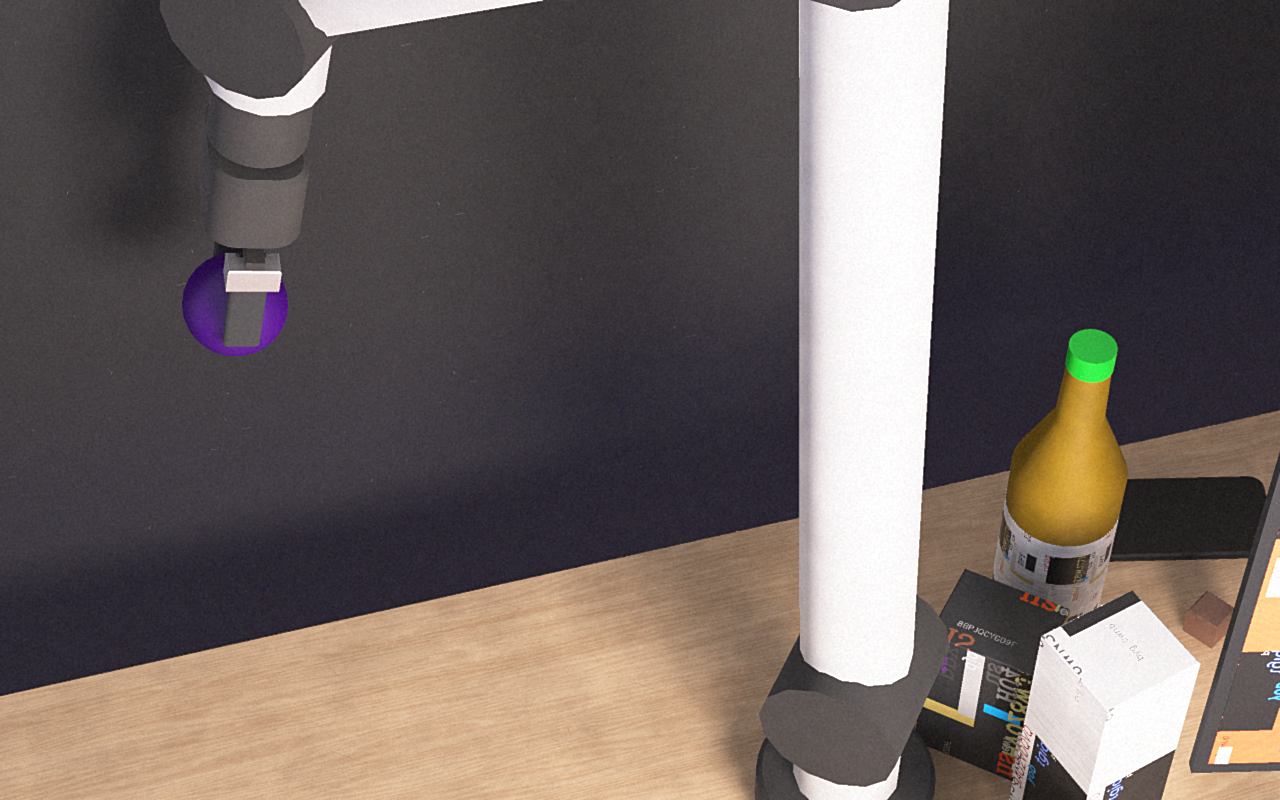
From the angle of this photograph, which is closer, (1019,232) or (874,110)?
(874,110)

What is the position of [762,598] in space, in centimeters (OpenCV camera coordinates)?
(8.9, 14.4, 173.3)

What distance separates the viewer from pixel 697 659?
1.70 m

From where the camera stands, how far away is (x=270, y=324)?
59.25 inches

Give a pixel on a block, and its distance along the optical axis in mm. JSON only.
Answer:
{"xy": [1208, 619], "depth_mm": 1687}

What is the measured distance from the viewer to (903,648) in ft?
4.78

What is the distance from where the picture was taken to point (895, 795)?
1.58 metres

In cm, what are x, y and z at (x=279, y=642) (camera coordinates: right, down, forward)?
(-25.8, 17.4, 170.8)

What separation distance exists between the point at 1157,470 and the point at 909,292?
0.65 metres

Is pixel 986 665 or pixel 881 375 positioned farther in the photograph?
pixel 986 665

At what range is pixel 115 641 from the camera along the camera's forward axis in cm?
192.7

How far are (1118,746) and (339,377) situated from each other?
25.51 inches

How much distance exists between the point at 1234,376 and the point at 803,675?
76.9 cm

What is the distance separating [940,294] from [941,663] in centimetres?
45.7

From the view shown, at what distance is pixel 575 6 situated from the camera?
1589mm

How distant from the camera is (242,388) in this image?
5.776 feet

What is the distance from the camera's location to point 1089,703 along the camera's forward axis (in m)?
1.44

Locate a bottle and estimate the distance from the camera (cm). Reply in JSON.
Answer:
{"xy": [1066, 488], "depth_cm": 153.9}

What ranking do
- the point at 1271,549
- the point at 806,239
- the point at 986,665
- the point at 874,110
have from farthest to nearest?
the point at 986,665 > the point at 1271,549 > the point at 806,239 > the point at 874,110
